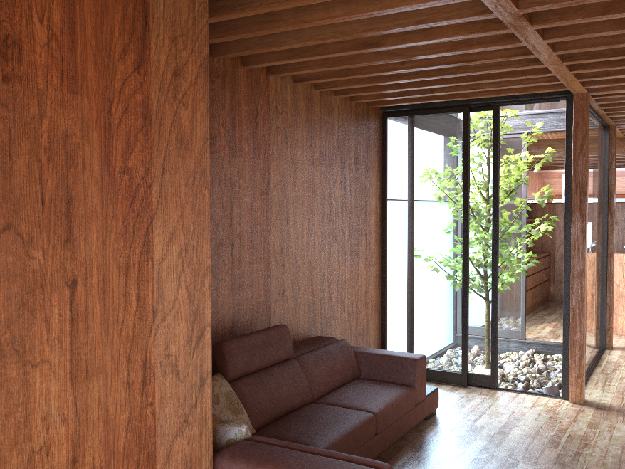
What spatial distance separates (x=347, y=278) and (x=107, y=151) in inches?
128

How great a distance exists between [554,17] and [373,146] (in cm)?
254

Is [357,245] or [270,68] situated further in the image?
[357,245]

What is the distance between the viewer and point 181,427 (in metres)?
2.11

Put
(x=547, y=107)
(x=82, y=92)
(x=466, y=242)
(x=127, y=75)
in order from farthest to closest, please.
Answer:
(x=547, y=107), (x=466, y=242), (x=127, y=75), (x=82, y=92)

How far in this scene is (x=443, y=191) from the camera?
516 cm

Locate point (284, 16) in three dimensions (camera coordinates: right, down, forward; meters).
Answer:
(-0.13, -1.01, 2.92)

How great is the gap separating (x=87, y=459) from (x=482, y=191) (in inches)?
155

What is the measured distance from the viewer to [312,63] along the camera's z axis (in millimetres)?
3814

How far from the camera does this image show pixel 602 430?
408 centimetres

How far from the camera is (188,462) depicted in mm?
2147

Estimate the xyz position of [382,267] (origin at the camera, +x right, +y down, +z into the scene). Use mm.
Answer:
(608, 283, 5451)

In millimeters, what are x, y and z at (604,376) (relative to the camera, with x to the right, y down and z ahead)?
(2536, 1229, 5412)

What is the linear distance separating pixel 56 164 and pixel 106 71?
32 centimetres

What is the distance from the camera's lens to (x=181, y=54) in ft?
6.83

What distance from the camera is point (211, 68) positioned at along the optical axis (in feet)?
11.5

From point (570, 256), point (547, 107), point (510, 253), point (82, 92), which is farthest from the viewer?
point (547, 107)

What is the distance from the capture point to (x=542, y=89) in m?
4.46

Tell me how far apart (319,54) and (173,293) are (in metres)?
1.89

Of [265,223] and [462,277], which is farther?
[462,277]

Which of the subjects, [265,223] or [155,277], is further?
[265,223]

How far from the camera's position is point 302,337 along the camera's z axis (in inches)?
172

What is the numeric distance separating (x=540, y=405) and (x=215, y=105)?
3176 millimetres
